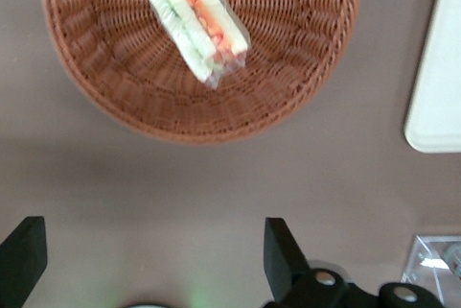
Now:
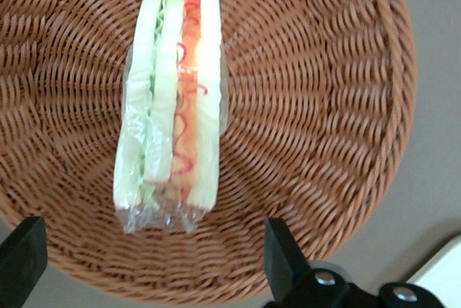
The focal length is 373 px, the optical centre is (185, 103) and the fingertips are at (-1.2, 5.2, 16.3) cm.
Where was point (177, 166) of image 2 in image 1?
[216, 41]
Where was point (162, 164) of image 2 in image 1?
[208, 46]
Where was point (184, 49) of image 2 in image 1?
out of view
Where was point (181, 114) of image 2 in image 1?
[200, 15]
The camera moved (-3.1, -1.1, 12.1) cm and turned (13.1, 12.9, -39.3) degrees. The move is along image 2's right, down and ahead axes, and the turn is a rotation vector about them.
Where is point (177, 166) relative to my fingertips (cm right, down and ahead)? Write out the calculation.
Match in image 1: (216, 41)
Lens distortion: small
Without the rotation = (216, 41) rotated by (-13.1, -12.9, 39.3) degrees = (142, 126)
Disparity in y = 126 - 166 = -40 px
Pixels from centre = 126 - 103 = 23 px
Depth = (focal length · move down - pixels from centre · move ahead) / disparity = (373 · (-1.1) - 23 · 12.1) / (-40) = (-410.3 - 278.3) / (-40) = -688.6 / (-40) = 17.2 cm
Right of the camera = (x - centre x) · depth / focal length = (177 - 185) · 17.2 / 373 = -0.4 cm
Down from the camera = (y - centre y) · depth / focal length = (166 - 103) · 17.2 / 373 = 2.9 cm
From the fingertips = (right, down, depth) - fingertips = (-0.4, 2.9, 17.2) - (-1.2, 5.2, 16.3) = (0.8, -2.3, 0.9) cm
Would closing now pinch that exact spot? no
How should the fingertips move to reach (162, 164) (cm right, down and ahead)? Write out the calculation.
Match in image 1: (208, 46)
Lens distortion: small
Without the rotation = (208, 46) rotated by (-13.1, -12.9, 39.3) degrees = (132, 125)
Disparity in y = 125 - 164 = -39 px
Pixels from centre = 125 - 103 = 22 px
Depth = (focal length · move down - pixels from centre · move ahead) / disparity = (373 · (-1.1) - 22 · 12.1) / (-39) = (-410.3 - 266.2) / (-39) = -676.5 / (-39) = 17.3 cm
Right of the camera = (x - centre x) · depth / focal length = (162 - 185) · 17.3 / 373 = -1.1 cm
Down from the camera = (y - centre y) · depth / focal length = (164 - 103) · 17.3 / 373 = 2.8 cm
From the fingertips = (right, down, depth) - fingertips = (-1.1, 2.8, 17.3) - (-1.2, 5.2, 16.3) = (0.1, -2.4, 1.0) cm
Would closing now pinch that exact spot? no
